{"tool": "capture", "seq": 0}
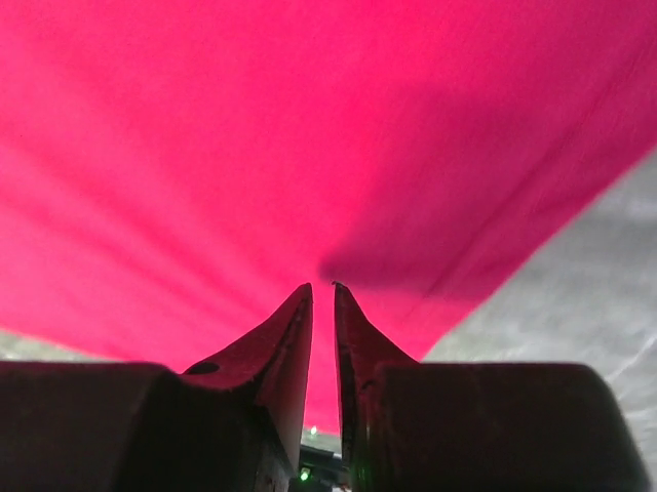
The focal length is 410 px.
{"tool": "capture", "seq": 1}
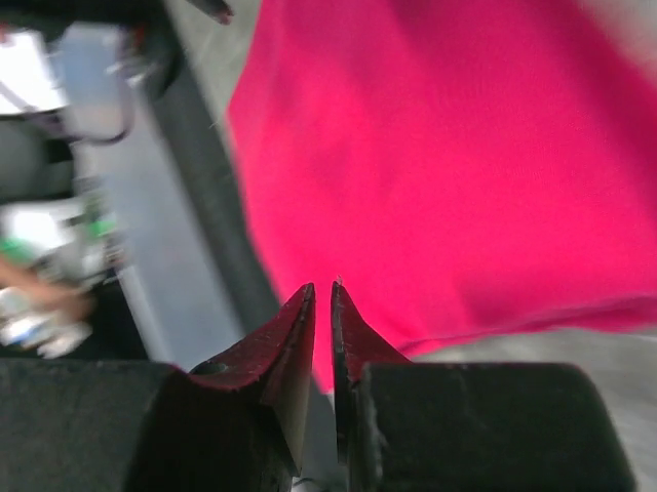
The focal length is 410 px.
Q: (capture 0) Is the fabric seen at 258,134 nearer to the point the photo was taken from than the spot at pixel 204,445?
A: nope
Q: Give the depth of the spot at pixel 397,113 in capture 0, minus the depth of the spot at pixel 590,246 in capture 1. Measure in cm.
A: -4.1 cm
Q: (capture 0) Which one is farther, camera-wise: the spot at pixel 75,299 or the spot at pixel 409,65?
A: the spot at pixel 75,299
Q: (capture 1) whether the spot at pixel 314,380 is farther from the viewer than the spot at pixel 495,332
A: yep
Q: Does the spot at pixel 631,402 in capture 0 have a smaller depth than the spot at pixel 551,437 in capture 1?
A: nope
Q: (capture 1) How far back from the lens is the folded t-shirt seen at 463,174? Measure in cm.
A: around 17.6 cm
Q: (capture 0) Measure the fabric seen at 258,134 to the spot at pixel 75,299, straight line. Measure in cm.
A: around 17.5 cm
